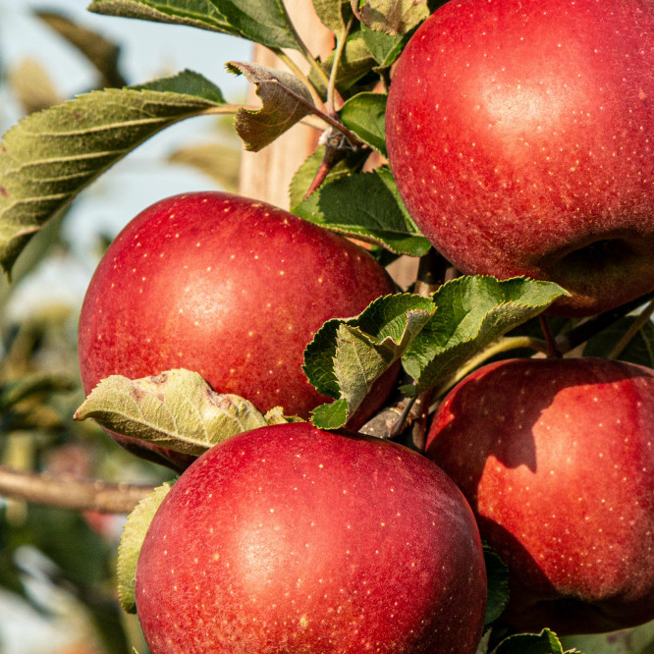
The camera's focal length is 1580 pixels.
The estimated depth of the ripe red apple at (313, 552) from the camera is three hundred fifty-five millimetres.
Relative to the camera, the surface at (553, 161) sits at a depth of three hundred seventy-six millimetres.
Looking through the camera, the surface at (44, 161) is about four hundred forty-nine millimetres away.
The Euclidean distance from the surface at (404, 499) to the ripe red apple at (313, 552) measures twenty-five millimetres.
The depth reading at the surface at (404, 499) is three hundred sixty-six millimetres.
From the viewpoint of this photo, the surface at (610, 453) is four hundred fourteen millimetres away.
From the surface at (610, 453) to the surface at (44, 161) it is one hundred eighty millimetres.
